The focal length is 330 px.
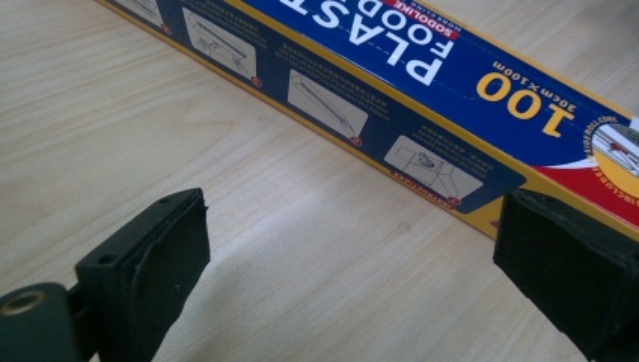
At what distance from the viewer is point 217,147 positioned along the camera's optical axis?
151 mm

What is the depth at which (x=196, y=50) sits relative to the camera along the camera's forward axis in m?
0.16

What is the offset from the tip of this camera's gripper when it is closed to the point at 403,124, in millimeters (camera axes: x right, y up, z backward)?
(23, 30, -15)

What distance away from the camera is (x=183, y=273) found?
79 mm

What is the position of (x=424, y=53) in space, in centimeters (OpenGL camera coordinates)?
(4.0, 4.8, -12.3)

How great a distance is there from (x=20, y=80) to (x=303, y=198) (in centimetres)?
13.9

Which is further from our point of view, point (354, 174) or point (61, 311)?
point (354, 174)

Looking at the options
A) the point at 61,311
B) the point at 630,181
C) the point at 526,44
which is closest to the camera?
the point at 61,311

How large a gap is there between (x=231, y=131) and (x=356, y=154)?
0.200ft

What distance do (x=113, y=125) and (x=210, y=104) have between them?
0.04m

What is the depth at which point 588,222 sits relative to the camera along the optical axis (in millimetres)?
71

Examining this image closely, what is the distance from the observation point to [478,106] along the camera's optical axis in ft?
0.39

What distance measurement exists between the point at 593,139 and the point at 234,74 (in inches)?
6.05

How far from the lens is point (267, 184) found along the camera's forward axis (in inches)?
5.82

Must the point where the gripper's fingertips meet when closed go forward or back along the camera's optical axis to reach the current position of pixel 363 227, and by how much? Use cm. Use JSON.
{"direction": "forward", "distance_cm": 3.4}

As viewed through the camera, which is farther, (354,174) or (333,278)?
(354,174)

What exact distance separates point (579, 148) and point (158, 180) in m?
0.17

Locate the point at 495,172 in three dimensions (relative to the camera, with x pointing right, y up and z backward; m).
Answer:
(0.066, 0.003, -0.123)

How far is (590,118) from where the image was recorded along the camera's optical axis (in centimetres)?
12.4

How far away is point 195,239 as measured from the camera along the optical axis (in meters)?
0.09

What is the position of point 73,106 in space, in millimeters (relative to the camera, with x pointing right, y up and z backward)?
(-112, 34, -147)

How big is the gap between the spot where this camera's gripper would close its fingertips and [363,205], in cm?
4.0

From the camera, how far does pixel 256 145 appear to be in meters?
0.15

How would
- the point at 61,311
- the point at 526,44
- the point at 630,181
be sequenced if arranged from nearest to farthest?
the point at 61,311 < the point at 630,181 < the point at 526,44

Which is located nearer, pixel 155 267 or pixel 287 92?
pixel 155 267

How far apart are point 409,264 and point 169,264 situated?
104 millimetres

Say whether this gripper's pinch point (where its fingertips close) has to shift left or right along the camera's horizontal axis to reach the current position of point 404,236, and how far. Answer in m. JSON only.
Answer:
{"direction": "right", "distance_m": 0.029}
